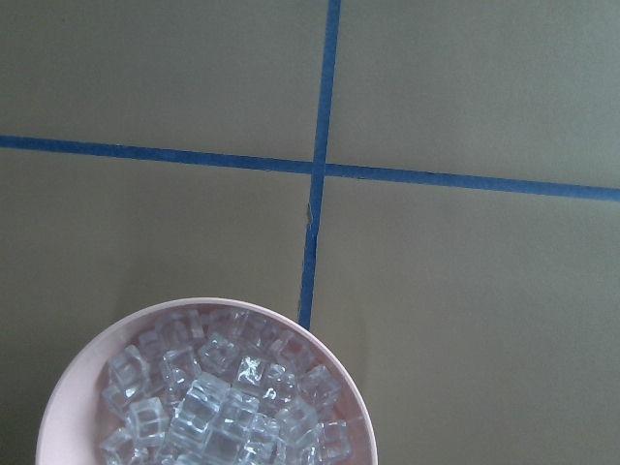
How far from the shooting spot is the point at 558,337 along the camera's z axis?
35.9cm

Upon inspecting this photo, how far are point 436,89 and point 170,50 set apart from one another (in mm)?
219

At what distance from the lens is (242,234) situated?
0.362 m

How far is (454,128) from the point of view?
14.24 inches

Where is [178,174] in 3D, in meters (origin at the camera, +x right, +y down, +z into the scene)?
(-0.107, -0.046, 0.364)

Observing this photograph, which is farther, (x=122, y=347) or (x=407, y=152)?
(x=407, y=152)

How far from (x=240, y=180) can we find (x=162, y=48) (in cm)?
12.6

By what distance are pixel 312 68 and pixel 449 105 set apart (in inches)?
4.54

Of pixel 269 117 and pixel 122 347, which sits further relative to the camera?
pixel 269 117

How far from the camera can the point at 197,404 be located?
302mm

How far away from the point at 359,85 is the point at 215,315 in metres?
0.212

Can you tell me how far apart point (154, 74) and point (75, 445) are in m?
0.280

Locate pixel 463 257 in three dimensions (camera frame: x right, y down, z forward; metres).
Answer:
(0.122, 0.021, 0.360)

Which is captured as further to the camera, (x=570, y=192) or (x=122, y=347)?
(x=570, y=192)

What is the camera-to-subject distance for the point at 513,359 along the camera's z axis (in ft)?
1.177

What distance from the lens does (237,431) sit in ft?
0.992

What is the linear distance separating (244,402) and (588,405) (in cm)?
27.4

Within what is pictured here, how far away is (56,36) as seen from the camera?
14.44 inches

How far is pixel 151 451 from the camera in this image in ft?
1.002

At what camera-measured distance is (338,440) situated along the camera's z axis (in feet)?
1.014

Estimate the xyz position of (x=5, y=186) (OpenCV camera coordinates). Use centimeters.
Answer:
(-25.0, -3.6, 36.5)
